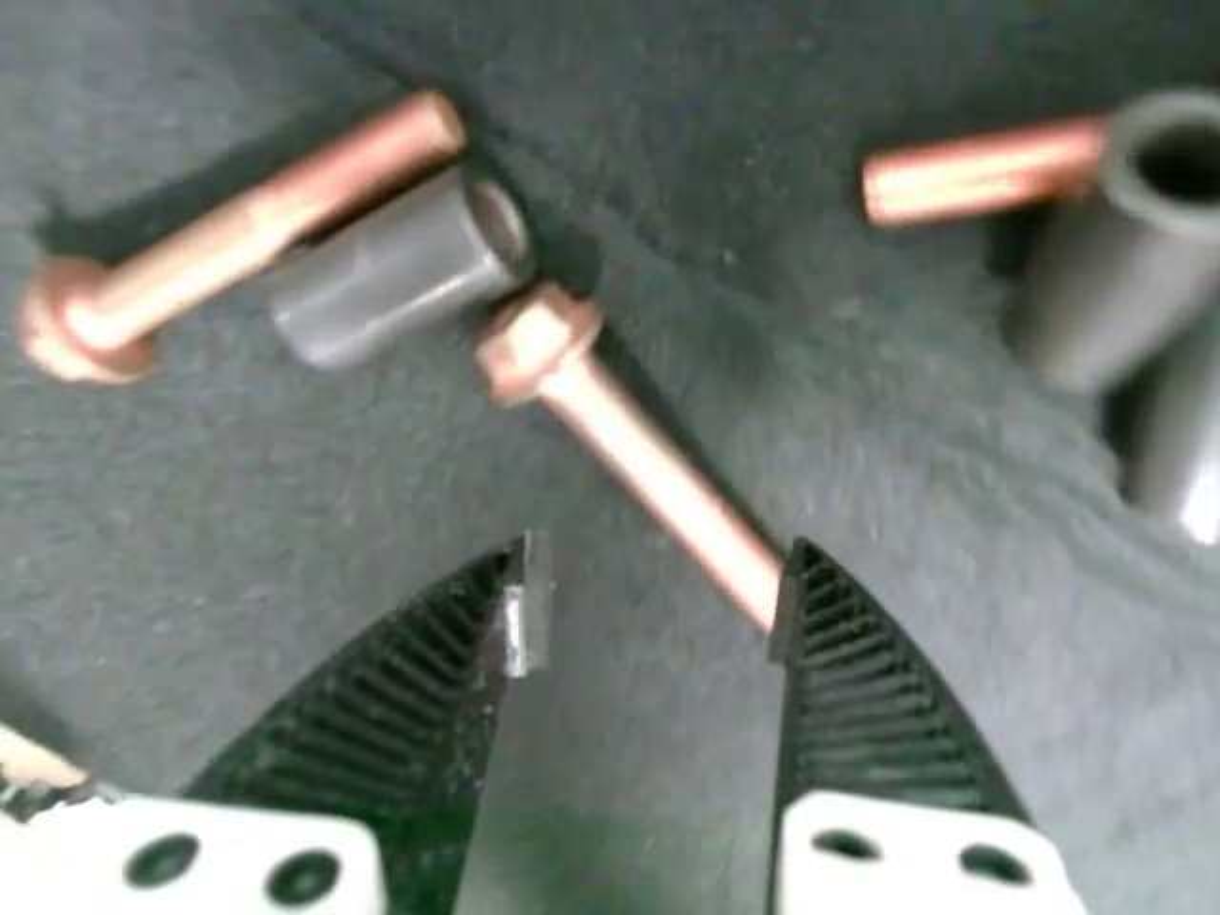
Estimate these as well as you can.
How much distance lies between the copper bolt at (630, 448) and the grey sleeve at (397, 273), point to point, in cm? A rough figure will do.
4 cm
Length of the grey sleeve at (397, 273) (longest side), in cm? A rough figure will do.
4 cm
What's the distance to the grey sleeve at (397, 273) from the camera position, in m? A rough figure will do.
0.12 m
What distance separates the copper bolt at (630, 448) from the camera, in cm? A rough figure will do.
13 cm
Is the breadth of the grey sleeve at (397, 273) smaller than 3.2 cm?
yep
